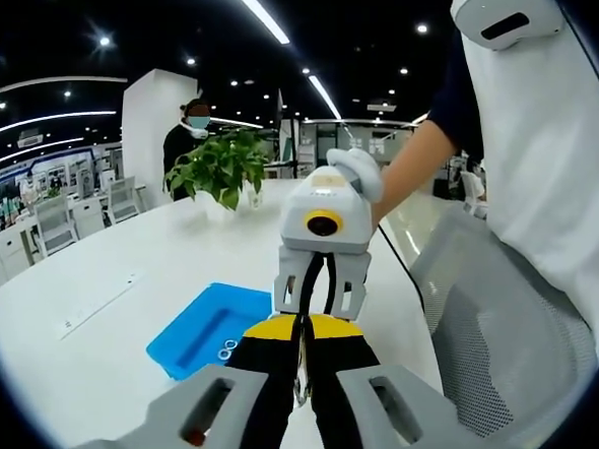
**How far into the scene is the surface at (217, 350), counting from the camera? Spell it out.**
twenty-four centimetres

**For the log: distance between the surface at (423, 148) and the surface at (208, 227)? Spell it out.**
sixty-nine centimetres

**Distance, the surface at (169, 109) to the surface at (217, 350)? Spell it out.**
three hundred fifty-six centimetres

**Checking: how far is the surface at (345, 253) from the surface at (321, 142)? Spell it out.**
five hundred sixty-one centimetres

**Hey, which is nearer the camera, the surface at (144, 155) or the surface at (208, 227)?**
the surface at (208, 227)

